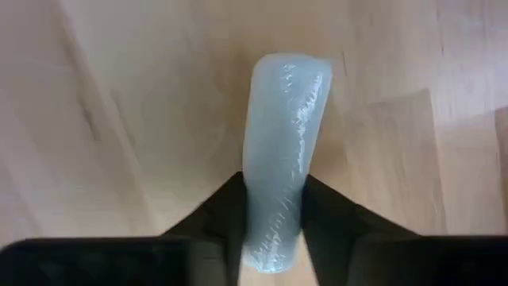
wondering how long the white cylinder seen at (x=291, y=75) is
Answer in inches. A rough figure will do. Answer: 3 inches
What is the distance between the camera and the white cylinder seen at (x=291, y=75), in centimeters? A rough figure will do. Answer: 9 centimeters
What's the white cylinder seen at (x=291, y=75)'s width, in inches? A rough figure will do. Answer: 1 inch
